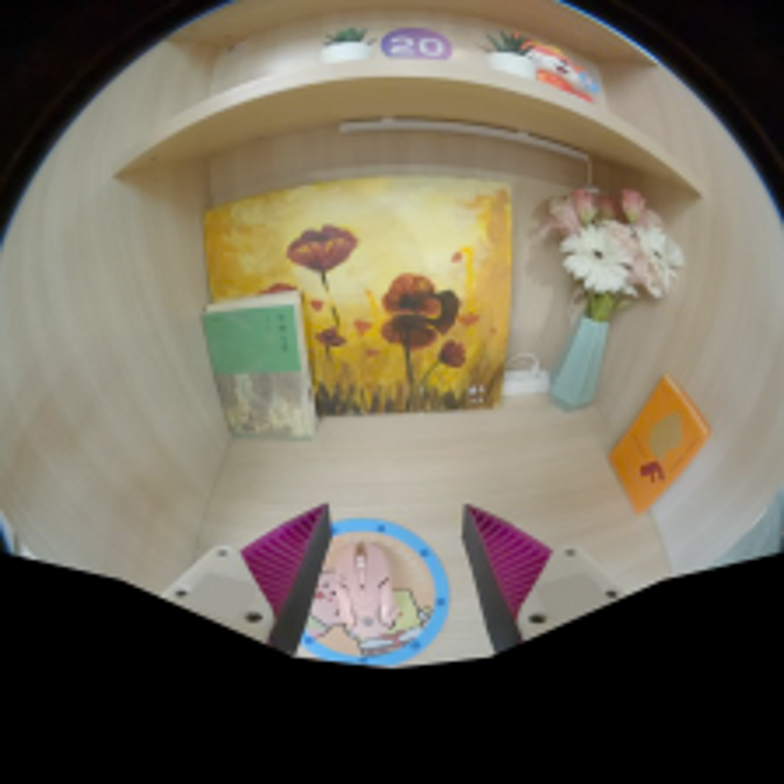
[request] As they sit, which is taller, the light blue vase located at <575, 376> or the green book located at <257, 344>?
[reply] The green book
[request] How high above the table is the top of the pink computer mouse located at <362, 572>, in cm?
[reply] ~3.1 centimetres
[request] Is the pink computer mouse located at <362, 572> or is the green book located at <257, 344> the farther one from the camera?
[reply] The green book
